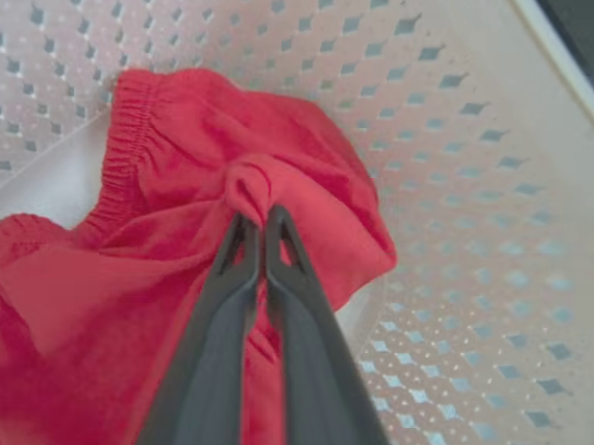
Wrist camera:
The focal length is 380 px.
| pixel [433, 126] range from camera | 14.3 cm. |
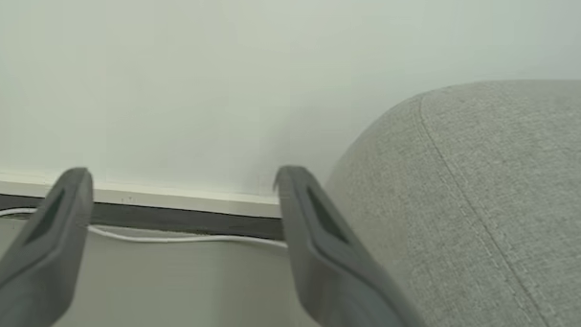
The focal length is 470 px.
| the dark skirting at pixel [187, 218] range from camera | 53.7 cm. |
